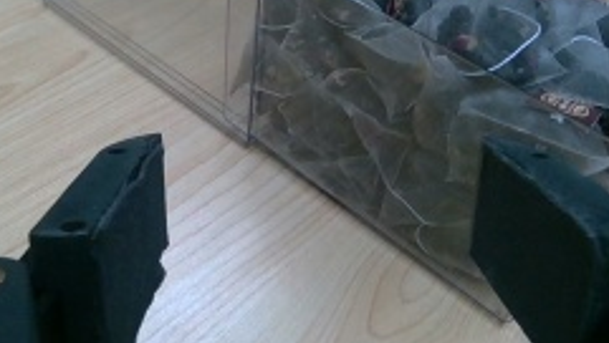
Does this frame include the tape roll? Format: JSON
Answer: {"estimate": false}
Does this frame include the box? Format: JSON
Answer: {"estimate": true}
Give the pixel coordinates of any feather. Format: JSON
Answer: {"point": null}
